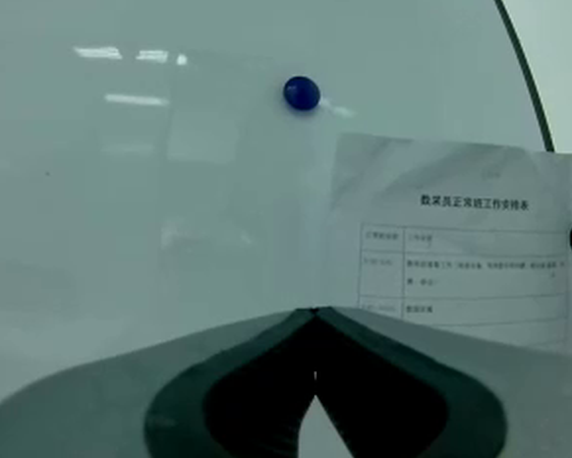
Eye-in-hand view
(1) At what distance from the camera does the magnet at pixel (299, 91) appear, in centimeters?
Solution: 20.5 cm
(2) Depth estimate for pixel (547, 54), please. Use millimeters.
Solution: 566 mm
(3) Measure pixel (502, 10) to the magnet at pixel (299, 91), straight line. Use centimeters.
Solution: 42.9 cm
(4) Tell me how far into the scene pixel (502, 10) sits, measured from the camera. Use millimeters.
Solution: 321 mm
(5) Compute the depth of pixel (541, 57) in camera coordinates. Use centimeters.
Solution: 58.6 cm
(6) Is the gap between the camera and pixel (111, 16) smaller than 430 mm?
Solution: Yep
